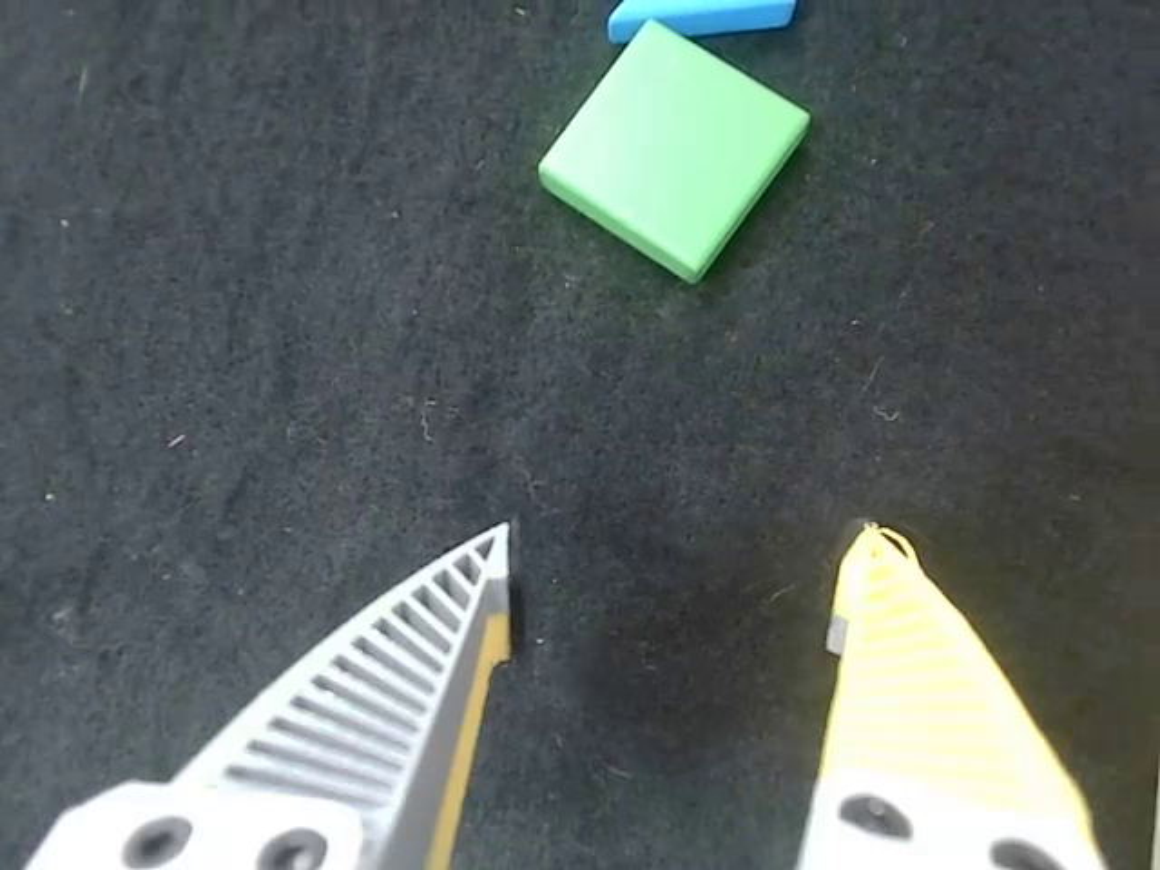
How far should the jaws open to grab the green square in centimeters? Round it. Return JSON.
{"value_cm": 4}
From where this photo was taken, how far away is the green square in centimeters? Round it. Return JSON.
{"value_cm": 15}
